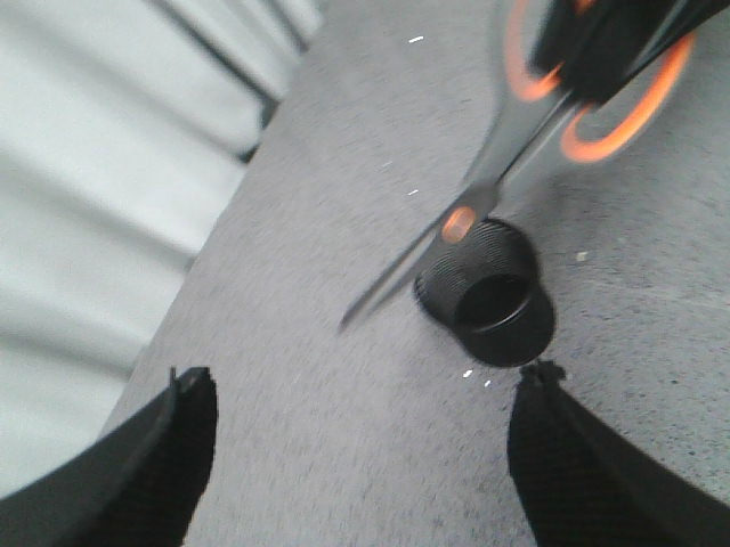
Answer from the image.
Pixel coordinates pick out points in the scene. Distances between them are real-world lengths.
The distance of point (630, 527) from point (226, 87) is about 68.9 centimetres.
The picture puts point (630, 527) at a depth of 6.9 centimetres.
In this image, the depth of point (226, 87) is roughly 68.5 centimetres.
